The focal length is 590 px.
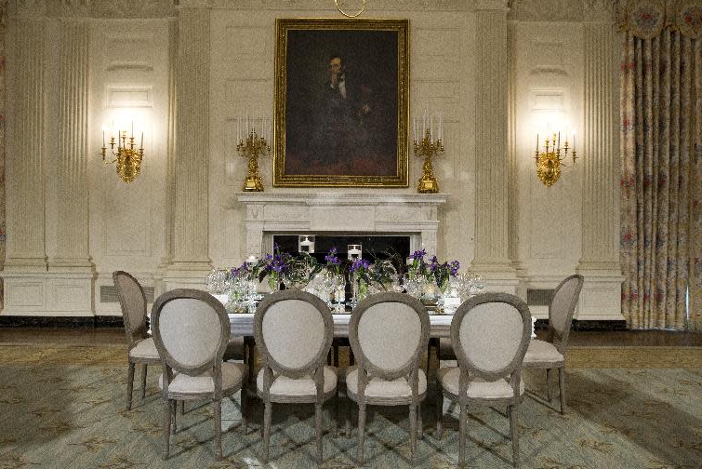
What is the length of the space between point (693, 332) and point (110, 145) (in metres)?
7.13

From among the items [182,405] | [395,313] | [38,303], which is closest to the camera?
[395,313]

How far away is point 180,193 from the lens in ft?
22.1

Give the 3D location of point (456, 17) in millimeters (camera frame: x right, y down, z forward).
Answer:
(1223, -2529, 6857)

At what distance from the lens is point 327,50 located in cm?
682

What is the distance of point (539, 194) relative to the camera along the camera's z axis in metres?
7.01

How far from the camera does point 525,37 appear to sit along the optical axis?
699cm

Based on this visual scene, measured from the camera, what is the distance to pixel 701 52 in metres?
6.97

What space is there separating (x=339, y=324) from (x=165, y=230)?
13.5ft

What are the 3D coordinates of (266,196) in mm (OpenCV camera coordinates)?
(-947, -422, 6579)

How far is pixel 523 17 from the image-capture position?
6.98 meters

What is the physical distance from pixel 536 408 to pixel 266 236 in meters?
3.74

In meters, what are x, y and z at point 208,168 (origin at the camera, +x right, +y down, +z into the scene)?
(-1.64, -0.76, 6.78)

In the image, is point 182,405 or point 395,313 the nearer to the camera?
point 395,313

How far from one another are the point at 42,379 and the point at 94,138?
3337mm

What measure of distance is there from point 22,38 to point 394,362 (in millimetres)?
6263

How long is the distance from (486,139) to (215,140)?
314cm

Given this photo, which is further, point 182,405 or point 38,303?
point 38,303

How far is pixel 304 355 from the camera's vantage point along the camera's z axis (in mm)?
3078

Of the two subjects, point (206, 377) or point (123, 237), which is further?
point (123, 237)

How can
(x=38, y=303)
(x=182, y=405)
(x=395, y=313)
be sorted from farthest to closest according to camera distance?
1. (x=38, y=303)
2. (x=182, y=405)
3. (x=395, y=313)

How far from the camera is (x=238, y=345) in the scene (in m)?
3.95

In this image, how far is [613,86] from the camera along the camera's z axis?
23.0ft
